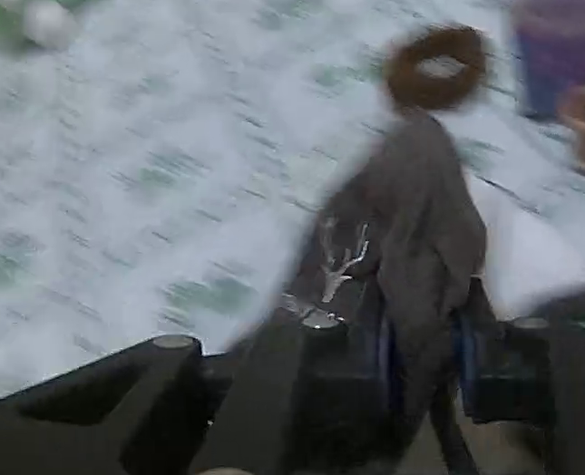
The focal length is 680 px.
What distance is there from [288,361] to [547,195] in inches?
6.43

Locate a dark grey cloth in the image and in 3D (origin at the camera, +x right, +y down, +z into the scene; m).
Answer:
[415, 226], at (0.025, -0.002, 0.135)

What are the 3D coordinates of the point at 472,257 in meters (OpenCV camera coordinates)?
(0.035, 0.004, 0.128)

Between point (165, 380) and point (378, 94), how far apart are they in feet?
0.762

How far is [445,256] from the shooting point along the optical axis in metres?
0.130

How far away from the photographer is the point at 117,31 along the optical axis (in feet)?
1.477

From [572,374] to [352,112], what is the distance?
0.731ft

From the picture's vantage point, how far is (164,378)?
0.295 ft

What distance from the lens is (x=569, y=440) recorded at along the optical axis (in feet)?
0.231

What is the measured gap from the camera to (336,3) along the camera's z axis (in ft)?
1.199

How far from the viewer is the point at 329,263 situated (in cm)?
14.2

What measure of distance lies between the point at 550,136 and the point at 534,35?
4.1 cm

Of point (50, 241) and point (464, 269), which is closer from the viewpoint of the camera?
point (464, 269)

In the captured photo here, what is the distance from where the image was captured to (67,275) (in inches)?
11.46

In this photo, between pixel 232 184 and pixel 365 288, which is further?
pixel 232 184

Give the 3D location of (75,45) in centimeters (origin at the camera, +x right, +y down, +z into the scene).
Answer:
(-16.1, -13.1, 45.8)

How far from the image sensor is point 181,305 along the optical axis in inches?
10.09

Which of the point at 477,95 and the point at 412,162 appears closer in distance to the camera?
the point at 412,162
